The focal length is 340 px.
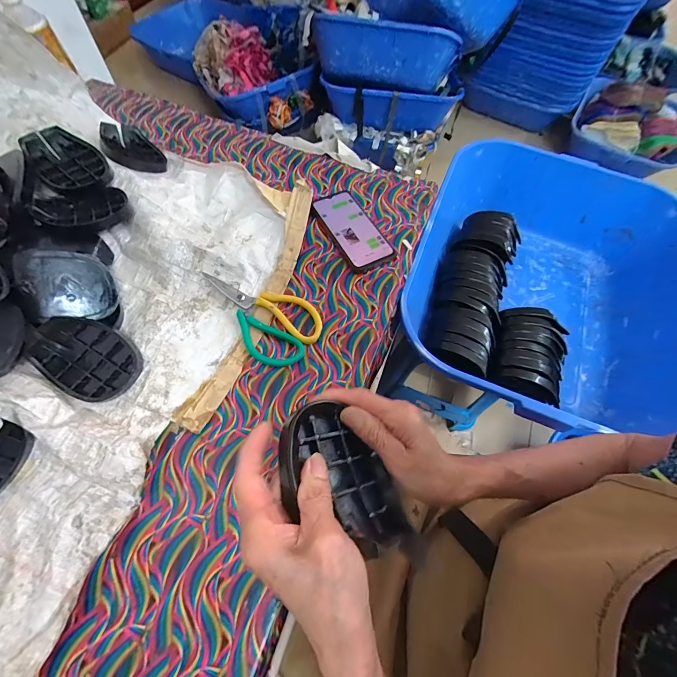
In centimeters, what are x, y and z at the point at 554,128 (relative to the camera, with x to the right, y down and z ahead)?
(131.0, -127.6, 206.9)

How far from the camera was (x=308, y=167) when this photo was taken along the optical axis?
0.616 metres

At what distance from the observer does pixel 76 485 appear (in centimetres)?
37.5

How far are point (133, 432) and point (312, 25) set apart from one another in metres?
1.655

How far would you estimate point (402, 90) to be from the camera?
144.1cm

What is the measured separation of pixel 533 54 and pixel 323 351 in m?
2.402

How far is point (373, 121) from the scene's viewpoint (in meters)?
1.551

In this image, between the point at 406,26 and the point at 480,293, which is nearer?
the point at 480,293

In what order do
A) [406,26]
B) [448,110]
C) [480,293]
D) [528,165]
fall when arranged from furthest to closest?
[448,110], [406,26], [528,165], [480,293]

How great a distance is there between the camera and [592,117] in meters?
2.021

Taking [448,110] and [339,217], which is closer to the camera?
[339,217]

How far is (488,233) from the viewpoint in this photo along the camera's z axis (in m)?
0.753

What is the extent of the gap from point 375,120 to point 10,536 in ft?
5.783

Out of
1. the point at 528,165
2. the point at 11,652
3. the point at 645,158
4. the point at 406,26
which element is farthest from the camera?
the point at 645,158

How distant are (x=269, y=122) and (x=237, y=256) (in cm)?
148.7

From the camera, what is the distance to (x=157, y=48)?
208.6 cm

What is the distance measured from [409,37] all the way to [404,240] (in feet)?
4.454

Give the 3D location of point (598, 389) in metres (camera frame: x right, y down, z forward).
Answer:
(0.535, 0.105, 0.700)

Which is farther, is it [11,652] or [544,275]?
[544,275]

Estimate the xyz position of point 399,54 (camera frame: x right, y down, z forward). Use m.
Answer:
(0.251, -1.166, 1.398)

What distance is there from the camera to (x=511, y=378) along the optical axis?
61.1 cm

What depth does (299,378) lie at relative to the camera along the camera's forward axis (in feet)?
1.444

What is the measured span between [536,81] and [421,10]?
0.966m
